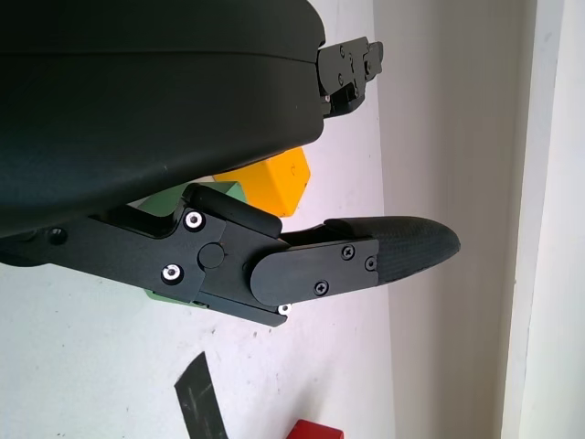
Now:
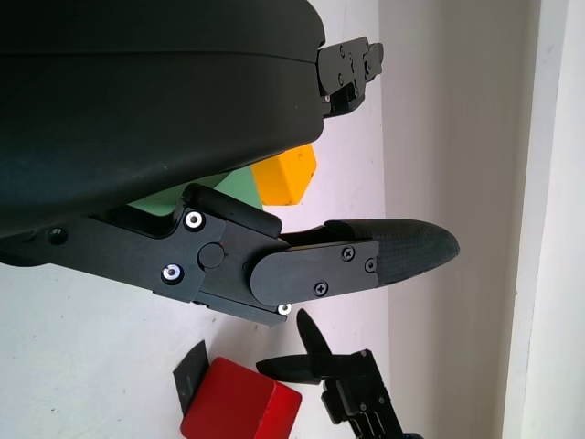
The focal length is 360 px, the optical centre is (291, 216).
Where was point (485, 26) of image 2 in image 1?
[481, 14]
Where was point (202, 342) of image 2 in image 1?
[202, 353]
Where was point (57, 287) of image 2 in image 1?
[56, 319]
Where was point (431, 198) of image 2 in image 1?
[430, 190]
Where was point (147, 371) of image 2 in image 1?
[149, 387]
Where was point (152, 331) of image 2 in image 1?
[152, 349]
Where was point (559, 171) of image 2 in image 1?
[557, 160]
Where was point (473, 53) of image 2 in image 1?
[470, 42]
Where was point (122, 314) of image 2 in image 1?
[121, 336]
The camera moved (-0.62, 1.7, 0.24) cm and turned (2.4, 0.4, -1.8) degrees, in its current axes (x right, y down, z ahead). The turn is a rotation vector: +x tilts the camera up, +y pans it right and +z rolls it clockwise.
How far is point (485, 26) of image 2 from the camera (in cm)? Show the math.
Match in image 1: (481, 14)
Lens distortion: small
Without the rotation = (481, 14) rotated by (-2.4, -0.4, 1.8) degrees = (480, 40)
Disparity in y = 40 − 26 = 14 px
Pixels from centre = 40 − 216 = -176 px
Depth = (focal length × move down − pixels from centre × move ahead) ÷ disparity = (360 × 1.7 − (-176) × 0.24) ÷ 14 = (612 − (-42.24)) ÷ 14 = 654.24 ÷ 14 = 46.7 cm
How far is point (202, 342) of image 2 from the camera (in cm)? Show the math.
Match in image 1: (202, 353)
Lens distortion: small
Without the rotation = (202, 353) rotated by (-2.4, -0.4, 1.8) degrees = (193, 368)
Disparity in y = 368 − 342 = 26 px
Pixels from centre = 368 − 216 = 152 px
Depth = (focal length × move down − pixels from centre × move ahead) ÷ disparity = (360 × 1.7 − 152 × 0.24) ÷ 26 = (612 − 36.48) ÷ 26 = 575.52 ÷ 26 = 22.1 cm
